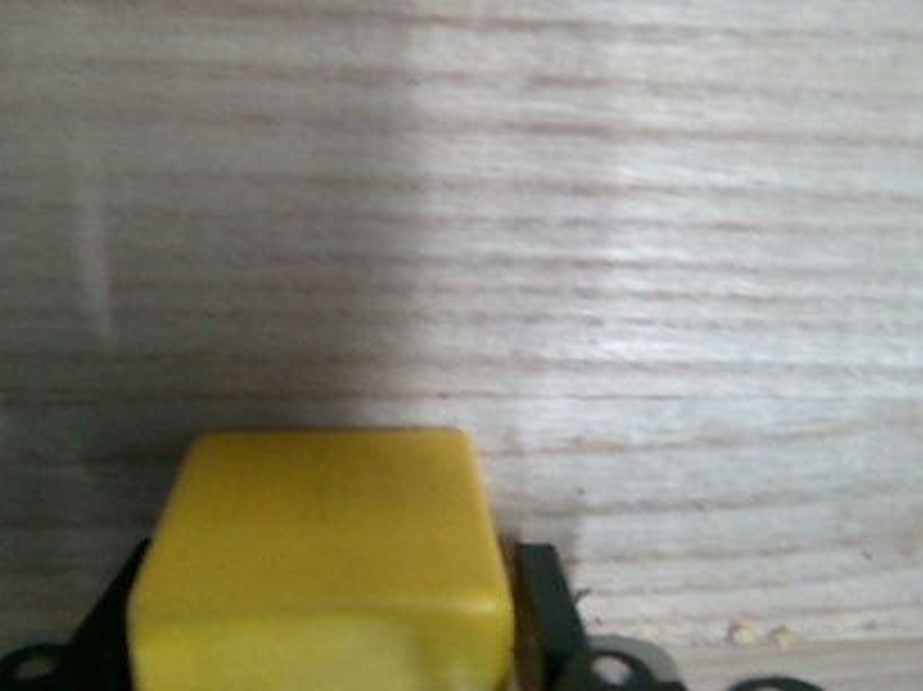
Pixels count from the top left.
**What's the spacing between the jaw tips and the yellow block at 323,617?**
5.6 cm.

